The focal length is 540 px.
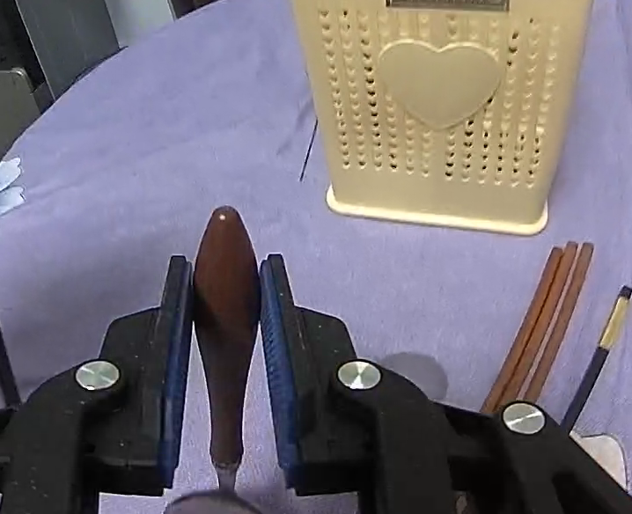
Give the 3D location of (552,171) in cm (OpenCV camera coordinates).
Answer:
(12.5, -3.8, 26.3)

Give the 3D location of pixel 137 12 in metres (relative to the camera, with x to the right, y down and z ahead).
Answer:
(-0.374, -0.514, 1.019)

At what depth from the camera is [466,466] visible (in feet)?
0.258

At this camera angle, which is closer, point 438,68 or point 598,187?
point 438,68

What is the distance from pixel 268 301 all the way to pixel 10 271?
0.919 feet

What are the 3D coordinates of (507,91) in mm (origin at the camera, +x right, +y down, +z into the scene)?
(89, -70, 229)

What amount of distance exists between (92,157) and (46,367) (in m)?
0.185

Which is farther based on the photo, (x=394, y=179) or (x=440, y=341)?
(x=394, y=179)

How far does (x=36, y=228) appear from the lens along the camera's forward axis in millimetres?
342

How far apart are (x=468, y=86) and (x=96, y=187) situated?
26.4cm

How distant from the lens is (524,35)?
0.202m

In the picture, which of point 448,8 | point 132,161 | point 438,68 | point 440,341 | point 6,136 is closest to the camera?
point 448,8

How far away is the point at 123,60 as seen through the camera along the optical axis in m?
0.483

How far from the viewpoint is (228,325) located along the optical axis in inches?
4.65

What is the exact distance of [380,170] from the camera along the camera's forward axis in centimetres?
29.3

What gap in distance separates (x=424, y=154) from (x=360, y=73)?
0.058 metres

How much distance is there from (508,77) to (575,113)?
0.165 meters

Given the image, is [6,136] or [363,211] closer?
[363,211]

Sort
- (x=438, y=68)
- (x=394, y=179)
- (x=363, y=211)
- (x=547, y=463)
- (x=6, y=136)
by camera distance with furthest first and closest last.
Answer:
1. (x=6, y=136)
2. (x=363, y=211)
3. (x=394, y=179)
4. (x=438, y=68)
5. (x=547, y=463)

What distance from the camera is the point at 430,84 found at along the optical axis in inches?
9.27

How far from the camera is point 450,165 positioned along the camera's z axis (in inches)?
10.84

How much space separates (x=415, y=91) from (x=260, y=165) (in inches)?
5.72

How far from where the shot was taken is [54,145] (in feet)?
1.321
